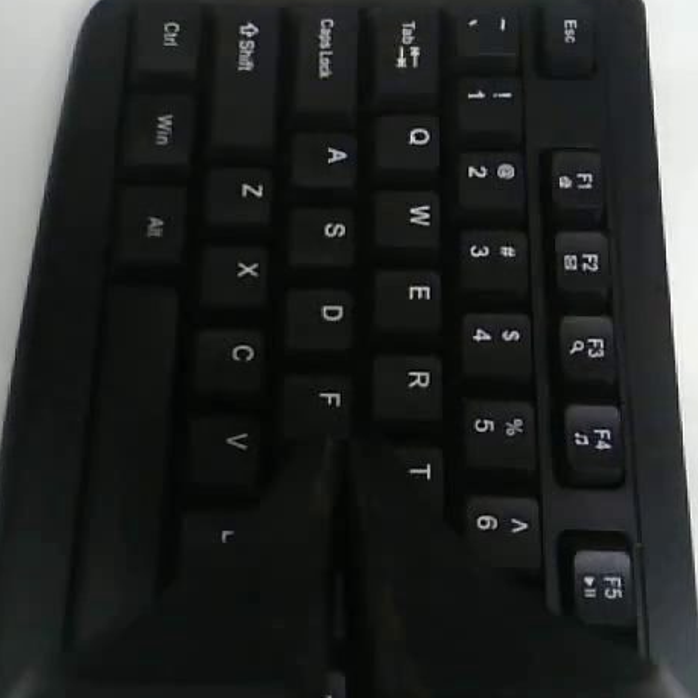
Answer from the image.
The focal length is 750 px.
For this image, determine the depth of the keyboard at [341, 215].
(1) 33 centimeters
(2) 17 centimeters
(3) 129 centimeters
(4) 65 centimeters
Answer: (2)
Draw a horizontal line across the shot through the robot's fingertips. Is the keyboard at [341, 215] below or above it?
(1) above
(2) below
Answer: (1)
